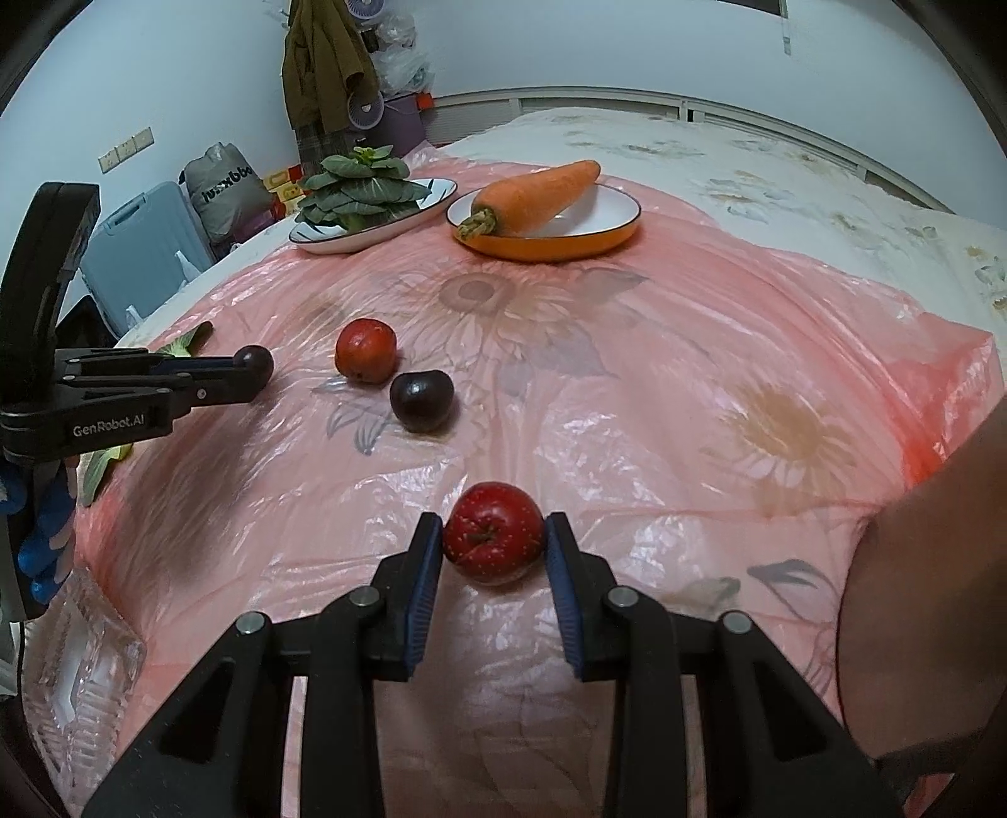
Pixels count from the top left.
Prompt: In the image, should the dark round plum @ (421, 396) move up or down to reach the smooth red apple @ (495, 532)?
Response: down

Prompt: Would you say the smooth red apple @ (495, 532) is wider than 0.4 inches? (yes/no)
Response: yes

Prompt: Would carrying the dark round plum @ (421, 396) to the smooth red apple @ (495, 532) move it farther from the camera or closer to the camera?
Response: closer

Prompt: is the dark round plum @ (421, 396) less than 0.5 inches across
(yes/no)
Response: no

